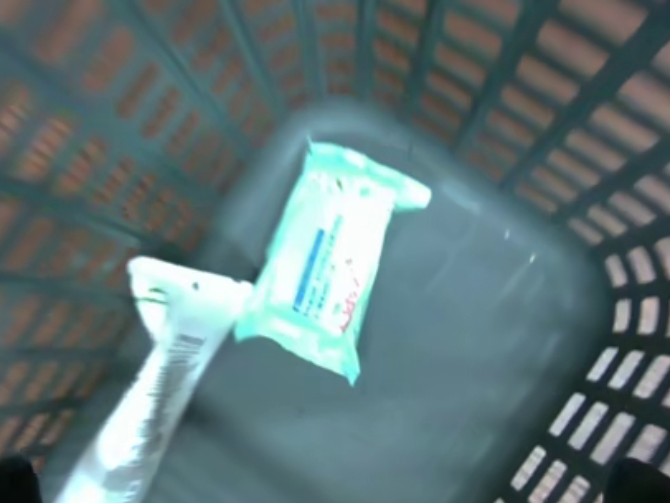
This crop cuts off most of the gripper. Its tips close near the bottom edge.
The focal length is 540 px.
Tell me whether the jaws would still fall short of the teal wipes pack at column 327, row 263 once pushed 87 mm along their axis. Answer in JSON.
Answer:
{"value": true}
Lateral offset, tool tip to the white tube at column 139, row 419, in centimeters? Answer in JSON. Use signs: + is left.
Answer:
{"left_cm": 9.2}
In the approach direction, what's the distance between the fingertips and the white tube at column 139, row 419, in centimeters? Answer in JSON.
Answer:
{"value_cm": 15.9}
